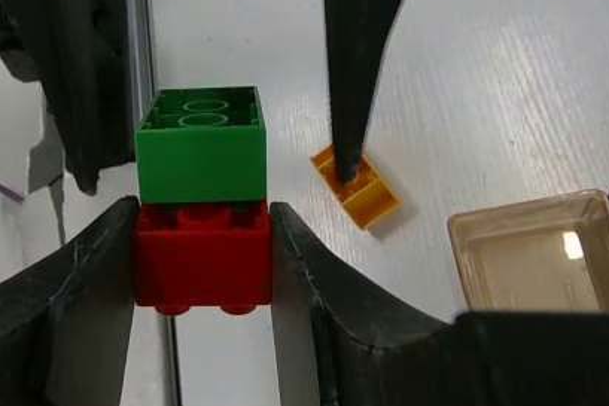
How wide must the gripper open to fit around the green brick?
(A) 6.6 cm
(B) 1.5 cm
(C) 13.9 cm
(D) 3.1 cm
D
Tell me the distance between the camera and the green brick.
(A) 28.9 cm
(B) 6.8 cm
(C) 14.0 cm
C
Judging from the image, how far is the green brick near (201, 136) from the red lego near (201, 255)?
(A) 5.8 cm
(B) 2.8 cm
B
